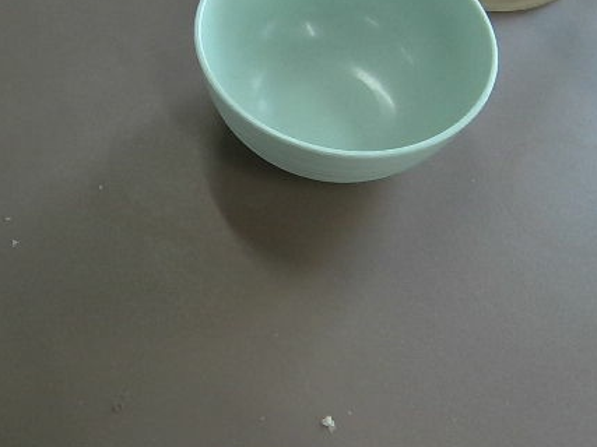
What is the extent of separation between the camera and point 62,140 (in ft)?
1.02

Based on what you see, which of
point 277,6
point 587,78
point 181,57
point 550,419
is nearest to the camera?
point 550,419

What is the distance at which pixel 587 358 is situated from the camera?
291mm

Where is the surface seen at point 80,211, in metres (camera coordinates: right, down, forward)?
(-0.101, -0.006, 0.294)

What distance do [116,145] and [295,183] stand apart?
0.09m

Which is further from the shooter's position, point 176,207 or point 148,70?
point 148,70

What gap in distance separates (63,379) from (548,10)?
33.7 cm

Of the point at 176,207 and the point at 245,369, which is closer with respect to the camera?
the point at 245,369

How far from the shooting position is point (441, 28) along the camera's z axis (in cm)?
31.7

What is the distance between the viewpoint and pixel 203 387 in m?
0.26

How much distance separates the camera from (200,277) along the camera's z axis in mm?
286

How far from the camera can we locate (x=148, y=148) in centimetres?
31.4

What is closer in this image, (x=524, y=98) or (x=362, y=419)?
(x=362, y=419)

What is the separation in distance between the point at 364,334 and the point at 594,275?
0.11 m

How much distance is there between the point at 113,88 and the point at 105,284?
11.0cm

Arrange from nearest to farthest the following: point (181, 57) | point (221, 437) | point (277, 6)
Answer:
point (221, 437) → point (277, 6) → point (181, 57)

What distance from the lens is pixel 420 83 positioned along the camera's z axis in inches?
12.70

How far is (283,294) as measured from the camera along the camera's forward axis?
287mm

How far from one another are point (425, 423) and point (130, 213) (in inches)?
6.23

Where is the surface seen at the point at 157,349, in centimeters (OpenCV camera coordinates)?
(-5.9, 5.3, 26.8)

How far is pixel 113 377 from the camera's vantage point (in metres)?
0.26

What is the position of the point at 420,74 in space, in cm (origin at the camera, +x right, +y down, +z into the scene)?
(6.0, -7.4, 32.4)

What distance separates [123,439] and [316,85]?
19.2 cm
